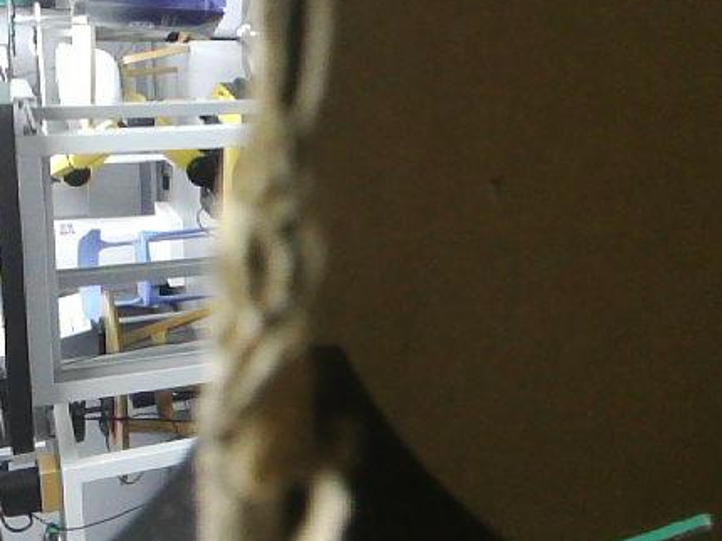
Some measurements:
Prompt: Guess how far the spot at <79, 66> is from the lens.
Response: ~338.1 cm

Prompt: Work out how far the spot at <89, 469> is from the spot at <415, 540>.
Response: ~205.0 cm

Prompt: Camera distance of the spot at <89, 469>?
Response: ~196.9 cm

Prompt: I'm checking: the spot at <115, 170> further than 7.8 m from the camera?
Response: nope

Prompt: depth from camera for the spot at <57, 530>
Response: ~212.7 cm

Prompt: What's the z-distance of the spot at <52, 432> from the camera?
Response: ~210.9 cm

